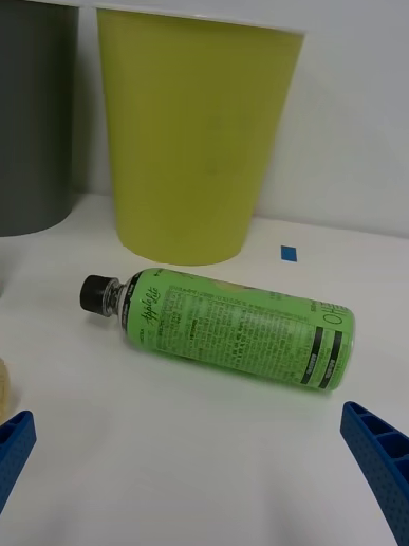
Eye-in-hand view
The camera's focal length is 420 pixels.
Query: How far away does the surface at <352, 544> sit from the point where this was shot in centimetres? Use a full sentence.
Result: The surface at <352, 544> is at a depth of 21.9 centimetres.
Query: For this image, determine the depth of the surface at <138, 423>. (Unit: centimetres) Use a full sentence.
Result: The scene depth at the surface at <138, 423> is 27.0 centimetres.
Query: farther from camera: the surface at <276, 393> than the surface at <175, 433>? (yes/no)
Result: Yes.
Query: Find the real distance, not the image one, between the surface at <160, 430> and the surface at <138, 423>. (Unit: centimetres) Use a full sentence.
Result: A straight line from the surface at <160, 430> to the surface at <138, 423> would be 1.5 centimetres long.
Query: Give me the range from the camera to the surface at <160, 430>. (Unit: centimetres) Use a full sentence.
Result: The estimated depth of the surface at <160, 430> from the camera is 26.8 centimetres.
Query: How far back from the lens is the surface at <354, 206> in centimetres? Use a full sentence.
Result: From the lens, the surface at <354, 206> is about 58.6 centimetres away.
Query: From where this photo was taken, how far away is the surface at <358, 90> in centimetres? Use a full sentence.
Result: The camera sees the surface at <358, 90> at a depth of 50.8 centimetres.
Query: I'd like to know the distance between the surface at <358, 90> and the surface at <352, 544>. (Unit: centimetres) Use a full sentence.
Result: Measured point to point, the surface at <358, 90> and the surface at <352, 544> are 47.5 centimetres apart.
